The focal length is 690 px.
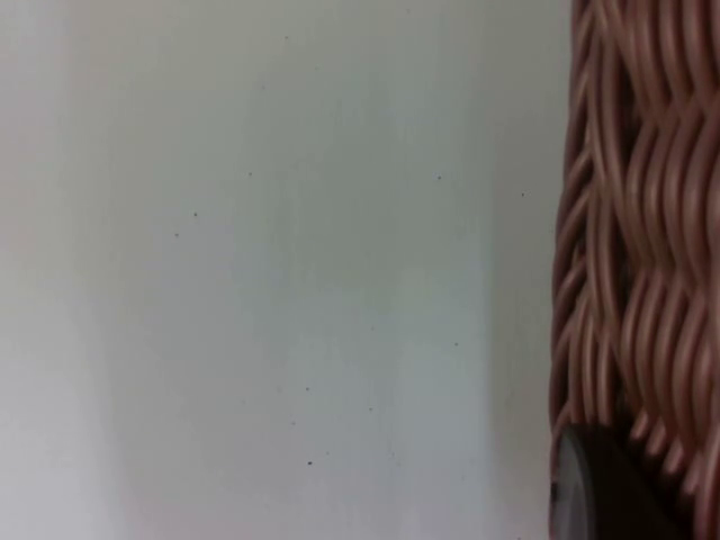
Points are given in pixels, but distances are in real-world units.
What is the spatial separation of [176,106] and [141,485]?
118mm

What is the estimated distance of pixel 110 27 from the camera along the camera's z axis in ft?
0.658

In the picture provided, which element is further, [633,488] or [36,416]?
[36,416]

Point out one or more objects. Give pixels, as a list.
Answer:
- wicker wall [636, 259]

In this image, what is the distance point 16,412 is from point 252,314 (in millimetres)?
74

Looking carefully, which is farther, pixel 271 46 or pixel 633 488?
pixel 271 46

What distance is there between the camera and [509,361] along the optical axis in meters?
0.264

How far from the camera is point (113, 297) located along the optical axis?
0.684ft

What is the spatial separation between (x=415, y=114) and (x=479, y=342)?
8.7cm

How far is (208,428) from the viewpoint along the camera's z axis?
223 millimetres

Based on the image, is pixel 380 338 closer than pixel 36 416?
No

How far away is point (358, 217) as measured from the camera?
0.235 meters

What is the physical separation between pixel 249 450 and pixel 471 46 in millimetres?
159

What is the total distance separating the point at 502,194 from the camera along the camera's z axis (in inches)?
10.02

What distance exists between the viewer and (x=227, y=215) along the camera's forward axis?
21.8 cm

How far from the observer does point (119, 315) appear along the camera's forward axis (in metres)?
0.210

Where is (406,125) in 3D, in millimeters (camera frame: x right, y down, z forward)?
(15, -54, 238)

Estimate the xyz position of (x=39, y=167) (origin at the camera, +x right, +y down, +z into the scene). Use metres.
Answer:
(-0.092, -0.033, 0.198)
